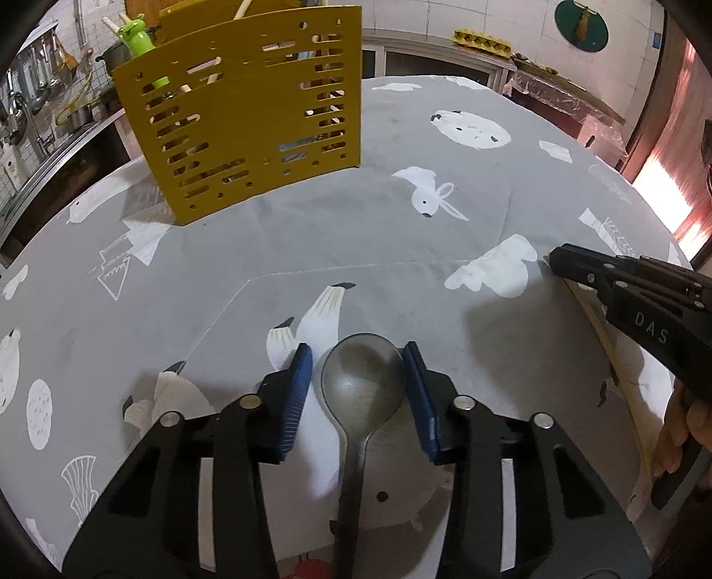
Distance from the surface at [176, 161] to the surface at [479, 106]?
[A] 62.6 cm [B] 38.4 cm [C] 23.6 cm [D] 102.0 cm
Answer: [B]
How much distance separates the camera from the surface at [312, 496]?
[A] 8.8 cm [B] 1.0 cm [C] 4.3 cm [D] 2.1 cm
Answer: [A]
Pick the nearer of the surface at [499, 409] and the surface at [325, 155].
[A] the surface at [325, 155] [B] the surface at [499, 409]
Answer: [B]
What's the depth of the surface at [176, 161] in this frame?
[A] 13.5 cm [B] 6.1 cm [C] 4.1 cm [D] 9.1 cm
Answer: [A]
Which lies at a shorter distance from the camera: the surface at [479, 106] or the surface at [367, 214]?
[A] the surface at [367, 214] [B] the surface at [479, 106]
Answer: [A]
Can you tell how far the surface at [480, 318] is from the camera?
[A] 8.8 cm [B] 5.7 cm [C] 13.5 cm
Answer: [C]
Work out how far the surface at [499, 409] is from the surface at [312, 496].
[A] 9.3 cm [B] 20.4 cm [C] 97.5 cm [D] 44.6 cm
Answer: [A]
